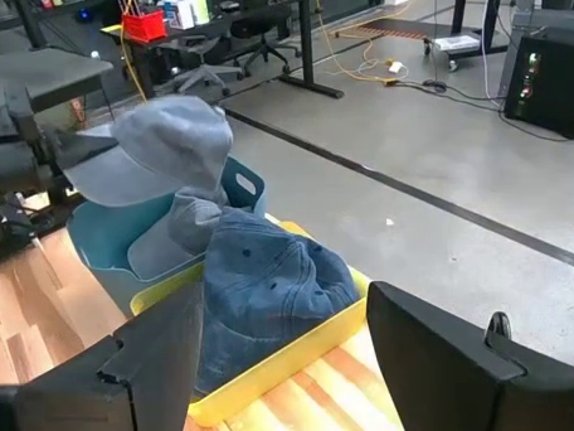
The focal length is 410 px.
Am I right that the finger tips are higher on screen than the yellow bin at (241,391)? Yes.
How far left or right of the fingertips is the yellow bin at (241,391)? Just about 0.9 in left.
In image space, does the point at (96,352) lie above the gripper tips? No.
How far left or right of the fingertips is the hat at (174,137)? Just about 4.1 in left.
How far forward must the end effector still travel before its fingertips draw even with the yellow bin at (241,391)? Roughly 9.8 in ahead of the tips.
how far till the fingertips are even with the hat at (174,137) It's 15.6 in.
